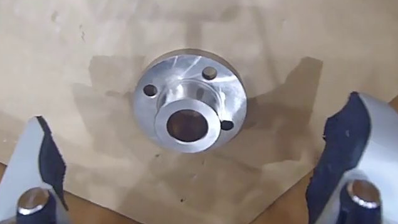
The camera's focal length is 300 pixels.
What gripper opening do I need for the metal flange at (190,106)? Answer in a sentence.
Side to side, the width of the metal flange at (190,106) is about 5.6 centimeters.
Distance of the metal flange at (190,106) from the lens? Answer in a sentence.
The metal flange at (190,106) sits 13.8 centimeters from the camera.
